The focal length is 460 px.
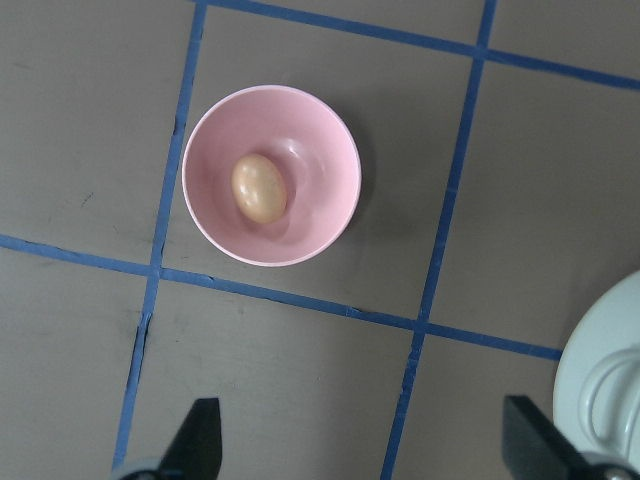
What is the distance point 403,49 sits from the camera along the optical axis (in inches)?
15.40

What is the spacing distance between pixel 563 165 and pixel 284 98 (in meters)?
0.242

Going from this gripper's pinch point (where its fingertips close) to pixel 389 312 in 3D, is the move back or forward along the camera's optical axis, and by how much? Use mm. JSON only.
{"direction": "forward", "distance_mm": 246}

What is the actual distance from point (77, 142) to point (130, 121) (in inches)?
1.99

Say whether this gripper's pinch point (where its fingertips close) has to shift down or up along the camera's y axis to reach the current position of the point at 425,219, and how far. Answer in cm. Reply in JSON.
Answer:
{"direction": "up", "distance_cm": 7.6}

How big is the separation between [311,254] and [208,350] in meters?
0.143

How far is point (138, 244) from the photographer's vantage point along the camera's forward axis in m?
0.408

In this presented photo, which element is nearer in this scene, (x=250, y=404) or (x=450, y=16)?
(x=450, y=16)

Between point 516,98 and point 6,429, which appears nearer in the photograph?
point 516,98

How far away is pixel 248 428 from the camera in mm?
416

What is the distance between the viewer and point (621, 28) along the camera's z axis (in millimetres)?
386

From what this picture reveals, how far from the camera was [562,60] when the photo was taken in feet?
1.275

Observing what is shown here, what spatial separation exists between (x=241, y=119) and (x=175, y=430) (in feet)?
0.924

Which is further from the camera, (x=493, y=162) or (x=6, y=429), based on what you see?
(x=6, y=429)

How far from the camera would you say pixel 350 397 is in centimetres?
41.2

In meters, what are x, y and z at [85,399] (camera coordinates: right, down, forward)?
(-0.216, 0.145, 0.418)

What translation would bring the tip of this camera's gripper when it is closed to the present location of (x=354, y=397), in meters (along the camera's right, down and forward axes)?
(0.015, 0.083, 0.251)

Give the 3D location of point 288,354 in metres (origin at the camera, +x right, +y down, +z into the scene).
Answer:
(-0.032, 0.102, 0.411)

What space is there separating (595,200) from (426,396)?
224 mm

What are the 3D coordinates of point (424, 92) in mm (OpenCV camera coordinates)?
(85, -125, 393)

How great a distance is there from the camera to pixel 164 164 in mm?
403

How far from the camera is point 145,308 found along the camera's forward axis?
411 mm

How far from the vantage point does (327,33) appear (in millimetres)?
392

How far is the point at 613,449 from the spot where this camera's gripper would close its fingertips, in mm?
227

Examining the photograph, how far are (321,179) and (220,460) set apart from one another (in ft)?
0.900
